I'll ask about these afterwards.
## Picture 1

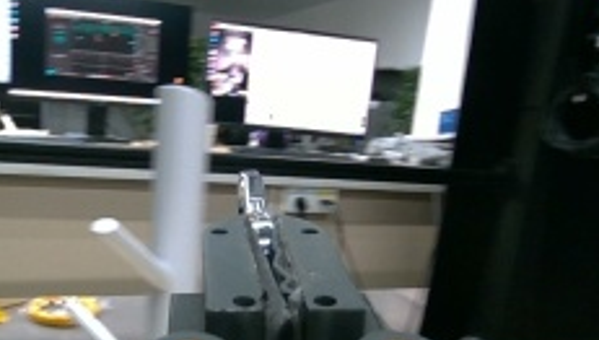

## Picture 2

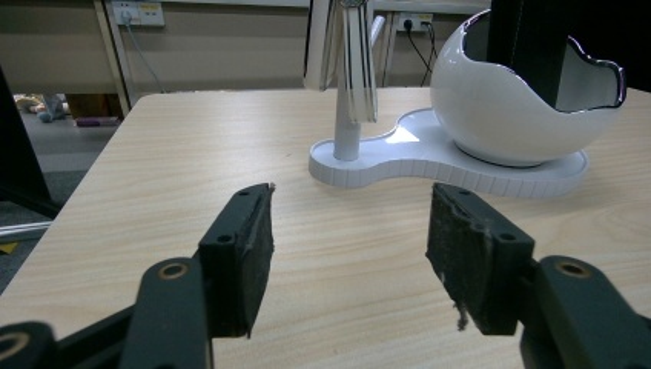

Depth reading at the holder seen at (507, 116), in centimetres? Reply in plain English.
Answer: Roughly 22 centimeters.
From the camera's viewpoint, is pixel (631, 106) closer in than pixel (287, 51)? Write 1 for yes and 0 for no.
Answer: 1
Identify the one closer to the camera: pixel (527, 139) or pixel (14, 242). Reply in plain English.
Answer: That would be pixel (527, 139).
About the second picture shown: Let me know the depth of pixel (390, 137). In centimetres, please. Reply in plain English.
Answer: Close to 30 centimeters.
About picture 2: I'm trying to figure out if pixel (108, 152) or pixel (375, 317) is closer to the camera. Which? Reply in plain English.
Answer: Pixel (375, 317), by the look of it.
